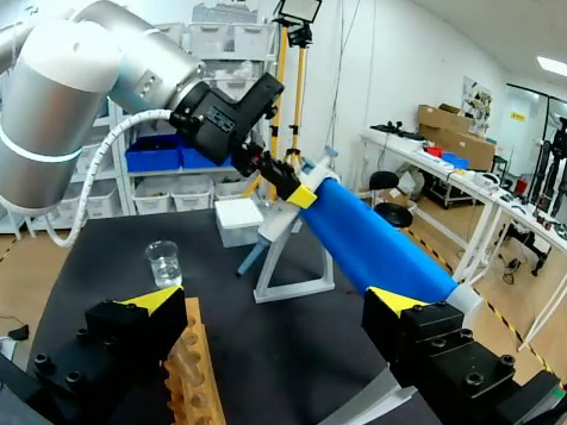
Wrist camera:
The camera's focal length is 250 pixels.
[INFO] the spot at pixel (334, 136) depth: 258.4 cm
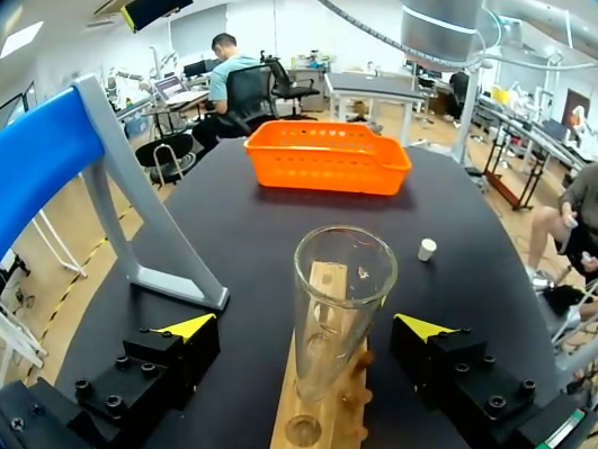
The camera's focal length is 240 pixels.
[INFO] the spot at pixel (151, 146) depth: 97.0 cm
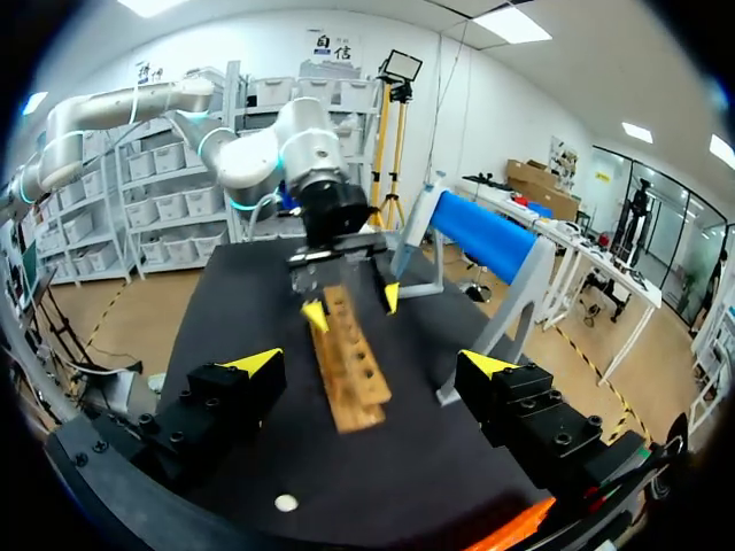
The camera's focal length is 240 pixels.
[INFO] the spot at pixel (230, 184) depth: 31.2 cm
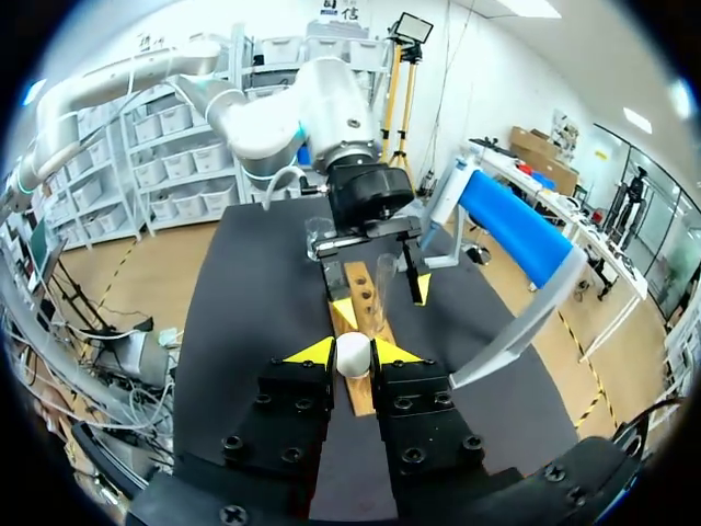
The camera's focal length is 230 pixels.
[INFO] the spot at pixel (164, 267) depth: 145.4 cm
